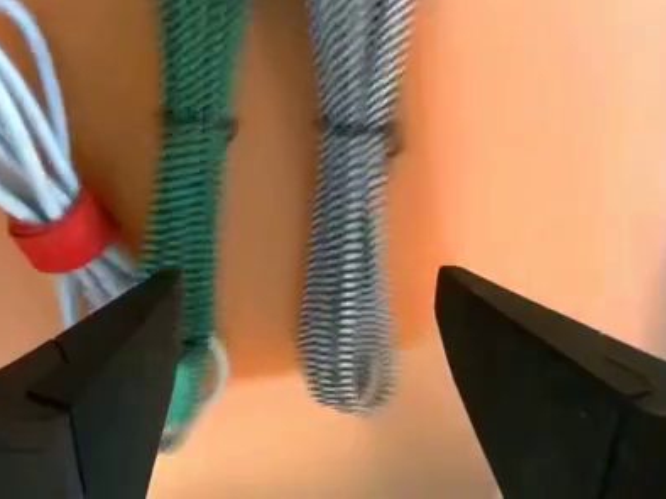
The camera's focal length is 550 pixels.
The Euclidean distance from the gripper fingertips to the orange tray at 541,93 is 2.9 inches.
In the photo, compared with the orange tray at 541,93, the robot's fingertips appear lower.
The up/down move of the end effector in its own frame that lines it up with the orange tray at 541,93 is 1.3 inches up.
